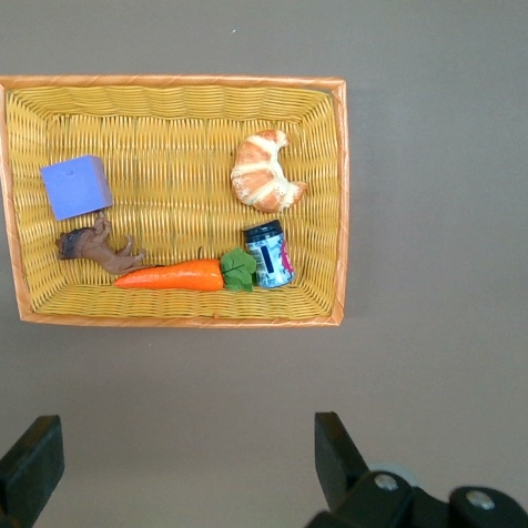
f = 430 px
To be in line with the yellow basket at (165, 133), the fingertips should slide fifty-two millimetres to the left.
In the gripper's camera frame, the direction toward the purple cube is up.
The left-right offset of the brown toy animal with respect to the end effector is one hundred forty-nine millimetres to the left.
Moving straight along its axis, the tool tip reaches the level of the yellow basket after three hundred ninety-four millimetres.
The planar move that aligns the end effector with the small can is seventy-one millimetres to the right and forty millimetres up.
The gripper's vertical error to the yellow basket, expressed in its own frame, is one hundred seventy-seven millimetres up.
